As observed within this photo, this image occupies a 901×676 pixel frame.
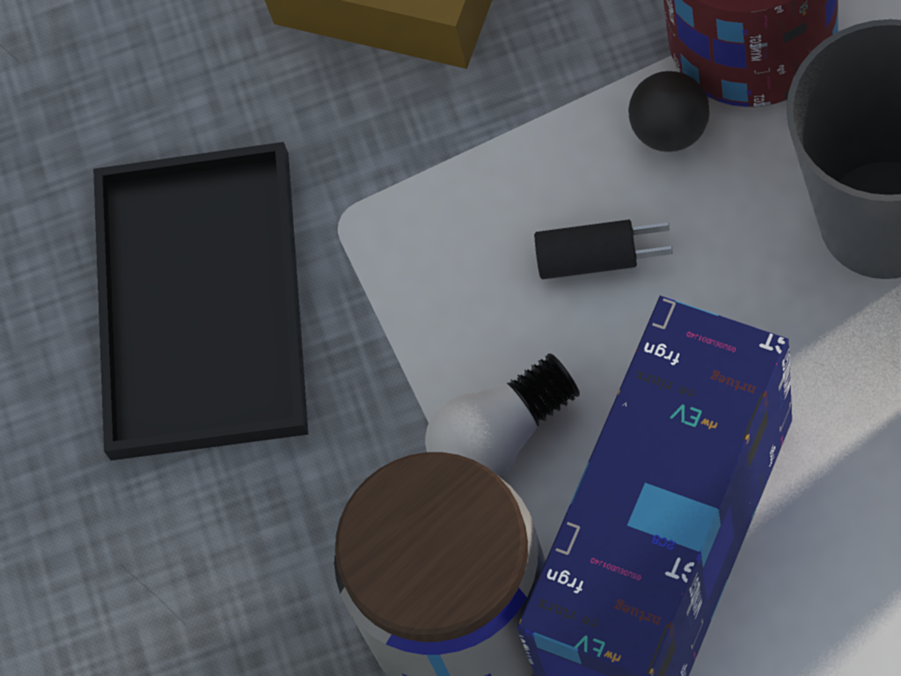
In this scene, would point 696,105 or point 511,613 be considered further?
point 696,105

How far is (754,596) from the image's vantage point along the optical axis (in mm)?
1223

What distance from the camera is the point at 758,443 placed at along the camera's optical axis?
117.8 centimetres

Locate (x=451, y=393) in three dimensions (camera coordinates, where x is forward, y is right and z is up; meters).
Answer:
(1.283, 0.001, -0.027)

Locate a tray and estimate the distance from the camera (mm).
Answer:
(198,302), 1317 mm

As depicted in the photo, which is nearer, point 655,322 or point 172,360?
point 655,322

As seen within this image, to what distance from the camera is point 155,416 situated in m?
1.30

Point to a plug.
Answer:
[593,248]

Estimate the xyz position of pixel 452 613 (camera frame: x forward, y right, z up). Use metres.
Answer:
(1.122, 0.001, -0.116)

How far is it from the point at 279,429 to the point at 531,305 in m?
0.14

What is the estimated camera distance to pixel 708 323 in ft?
3.84

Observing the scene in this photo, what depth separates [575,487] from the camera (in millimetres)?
1255

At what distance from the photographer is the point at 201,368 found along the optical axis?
1.30m

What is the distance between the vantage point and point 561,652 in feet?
3.72

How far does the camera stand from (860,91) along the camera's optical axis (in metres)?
1.24

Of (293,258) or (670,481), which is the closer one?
(670,481)

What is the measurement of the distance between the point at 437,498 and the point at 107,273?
26.5cm

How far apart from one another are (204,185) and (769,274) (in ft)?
0.95

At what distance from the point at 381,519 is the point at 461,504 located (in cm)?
3.5
